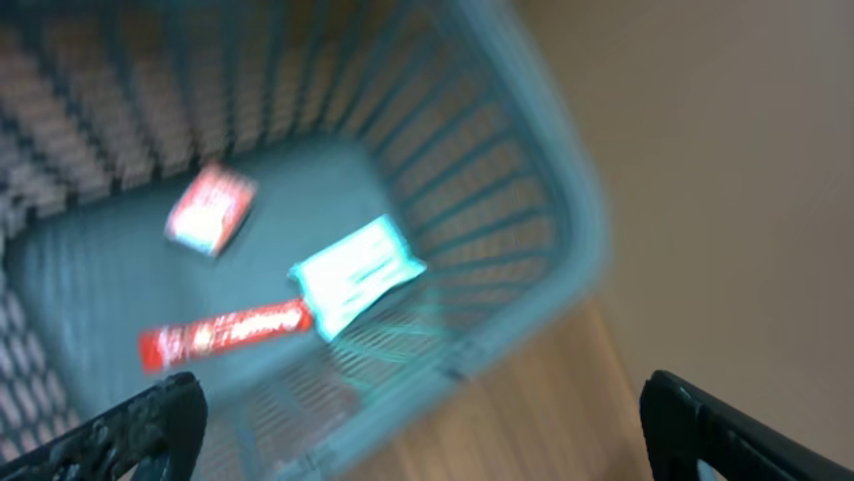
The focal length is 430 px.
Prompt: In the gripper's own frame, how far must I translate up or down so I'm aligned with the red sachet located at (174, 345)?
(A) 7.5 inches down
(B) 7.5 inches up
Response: A

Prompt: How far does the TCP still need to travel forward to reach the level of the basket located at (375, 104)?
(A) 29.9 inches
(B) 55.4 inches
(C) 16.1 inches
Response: C

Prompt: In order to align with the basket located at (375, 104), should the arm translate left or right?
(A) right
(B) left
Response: B

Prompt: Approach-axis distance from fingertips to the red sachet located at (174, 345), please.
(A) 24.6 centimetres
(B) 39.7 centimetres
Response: A

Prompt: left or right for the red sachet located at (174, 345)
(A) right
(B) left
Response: B

